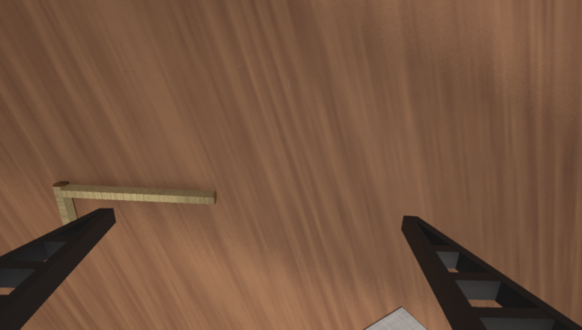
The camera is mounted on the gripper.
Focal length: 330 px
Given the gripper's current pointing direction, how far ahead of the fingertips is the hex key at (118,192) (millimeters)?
Estimated 56 millimeters.

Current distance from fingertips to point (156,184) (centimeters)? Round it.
I'd put it at 9 centimeters.

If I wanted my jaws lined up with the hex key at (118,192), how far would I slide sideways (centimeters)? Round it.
8 centimeters left to line up with the hex key at (118,192).

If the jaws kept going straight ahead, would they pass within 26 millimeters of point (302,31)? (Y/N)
N

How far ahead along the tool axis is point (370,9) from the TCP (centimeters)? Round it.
Approx. 6 centimeters.

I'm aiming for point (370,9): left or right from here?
Easy: right.

